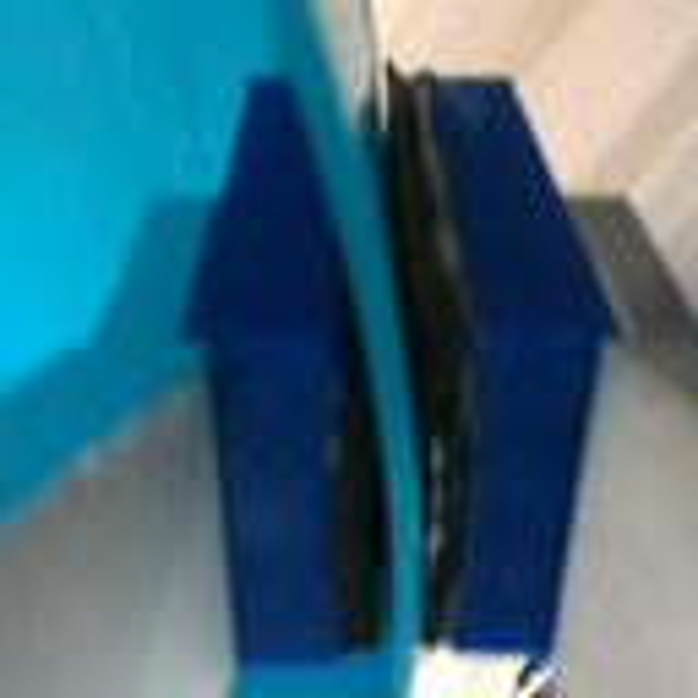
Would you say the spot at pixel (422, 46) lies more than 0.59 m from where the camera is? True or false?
false
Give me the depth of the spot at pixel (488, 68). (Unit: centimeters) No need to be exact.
The spot at pixel (488, 68) lies at roughly 40 cm from the camera.
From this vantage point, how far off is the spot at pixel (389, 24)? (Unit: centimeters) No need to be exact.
The range from the camera to the spot at pixel (389, 24) is 38 cm.
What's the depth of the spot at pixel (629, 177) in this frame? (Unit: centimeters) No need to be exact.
The camera sees the spot at pixel (629, 177) at a depth of 45 cm.
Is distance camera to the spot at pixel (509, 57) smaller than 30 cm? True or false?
false
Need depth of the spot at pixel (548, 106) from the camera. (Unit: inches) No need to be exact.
The camera sees the spot at pixel (548, 106) at a depth of 17 in.
